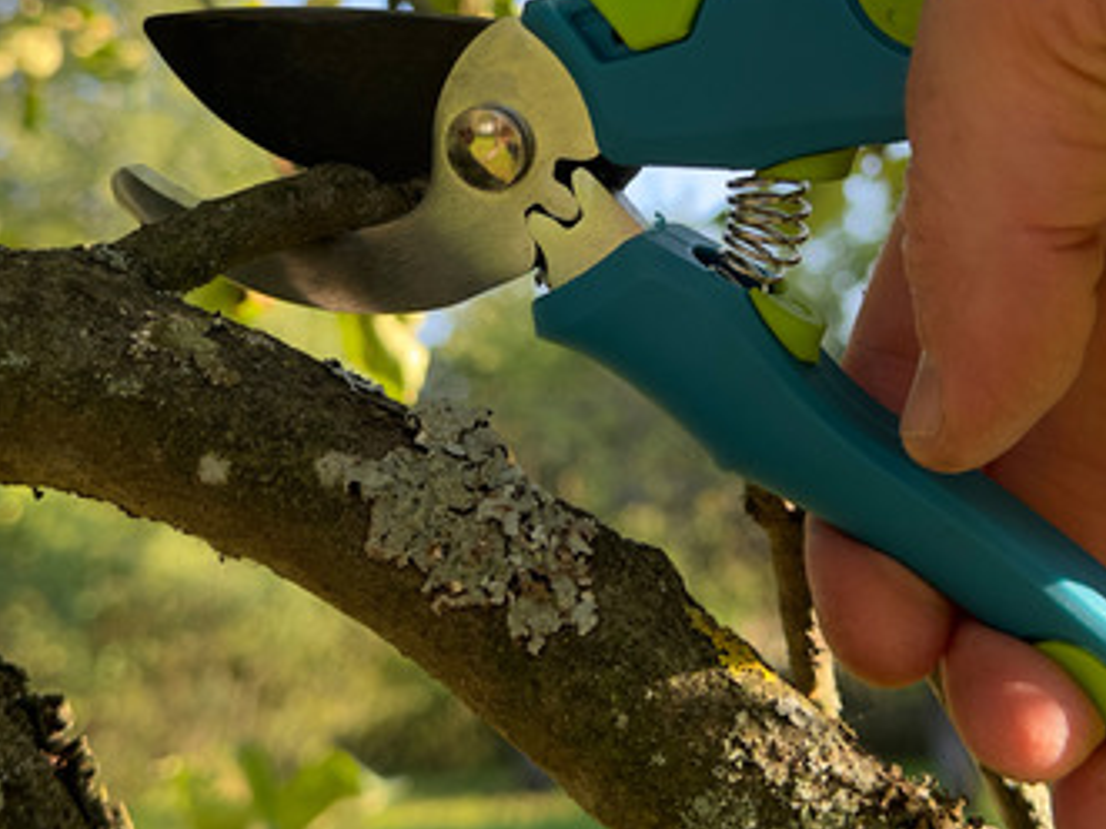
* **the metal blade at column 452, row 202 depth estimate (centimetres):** 35
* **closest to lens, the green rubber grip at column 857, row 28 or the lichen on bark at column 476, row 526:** lichen on bark
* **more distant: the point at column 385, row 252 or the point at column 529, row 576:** point at column 385, row 252
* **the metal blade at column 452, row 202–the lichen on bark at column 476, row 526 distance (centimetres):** 8
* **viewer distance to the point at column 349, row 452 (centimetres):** 29
